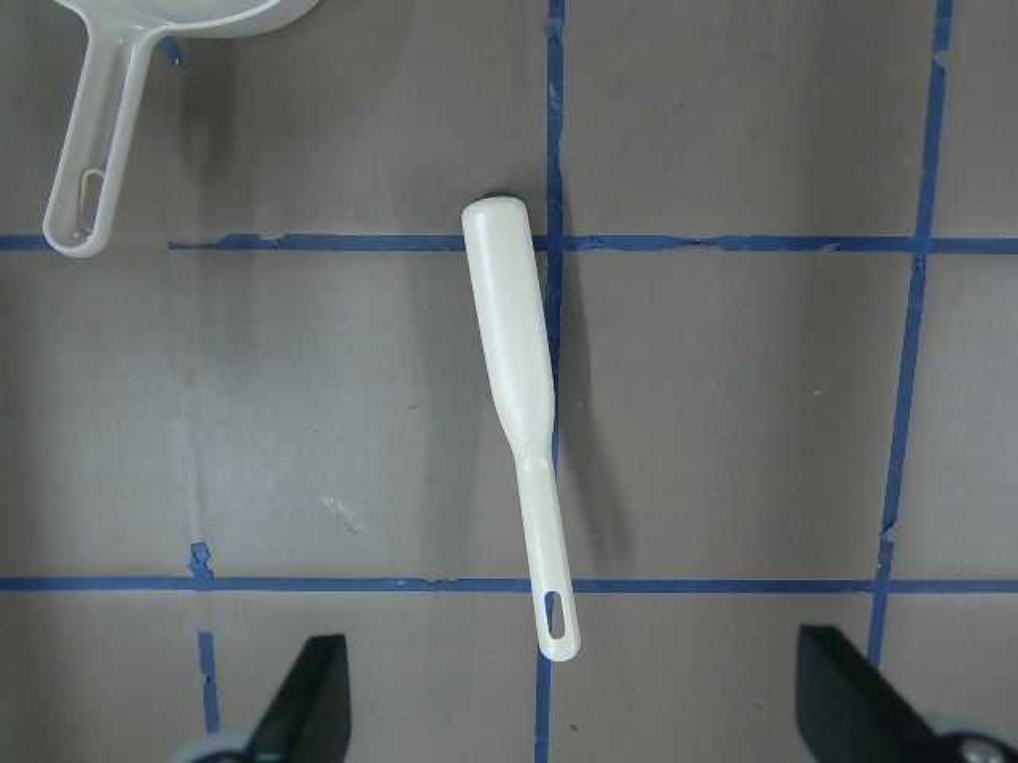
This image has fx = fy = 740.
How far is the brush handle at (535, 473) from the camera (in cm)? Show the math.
True span ≈ 28.0 cm
Edge pixels: (492, 199), (564, 658)
Span in the image = √((564 − 492)² + (658 − 199)²) = 465 px
Distance = focal length × true span / span in the image = 740 × 28.0 / 465 = 44.6 cm
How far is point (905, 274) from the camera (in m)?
0.480
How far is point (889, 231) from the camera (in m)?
0.474
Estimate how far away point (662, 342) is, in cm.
49.0
